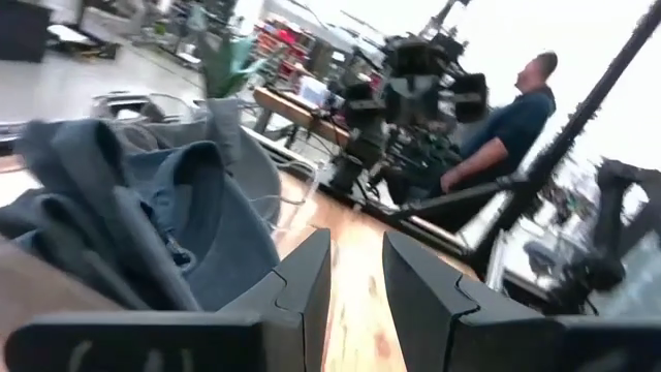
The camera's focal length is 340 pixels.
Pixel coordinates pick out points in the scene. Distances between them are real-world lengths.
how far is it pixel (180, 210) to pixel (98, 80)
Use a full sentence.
The real-world distance between pixel (180, 210) and pixel (98, 80) is approximately 152.8 inches.

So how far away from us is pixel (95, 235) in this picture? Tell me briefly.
The camera depth at pixel (95, 235) is 7.4 inches.

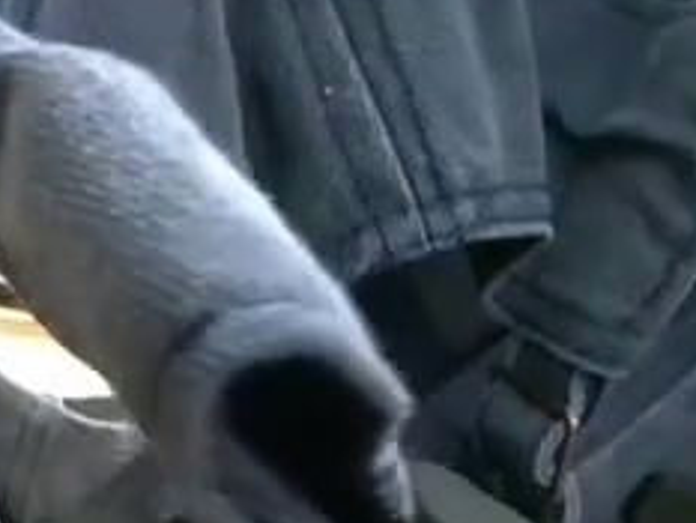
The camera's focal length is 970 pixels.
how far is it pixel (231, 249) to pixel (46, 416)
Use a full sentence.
The real-world distance between pixel (231, 249) and pixel (46, 416) is approximately 13.7 inches.

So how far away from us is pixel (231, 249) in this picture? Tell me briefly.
The camera depth at pixel (231, 249) is 2.9 inches.

